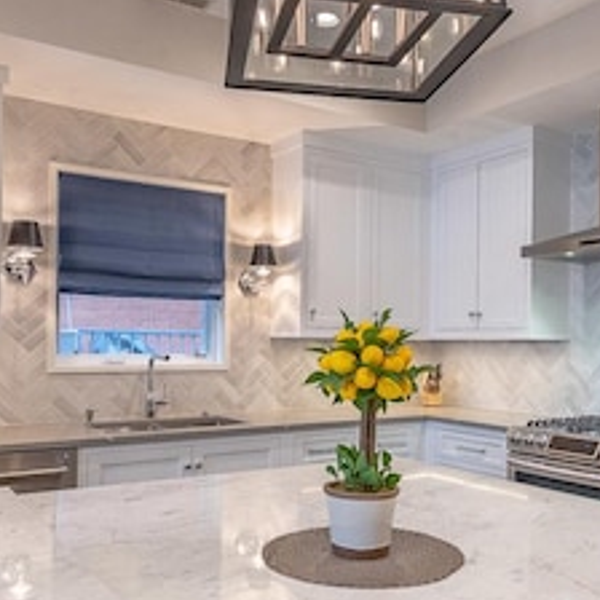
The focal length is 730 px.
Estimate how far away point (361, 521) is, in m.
1.334
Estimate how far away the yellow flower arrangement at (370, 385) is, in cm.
134.1
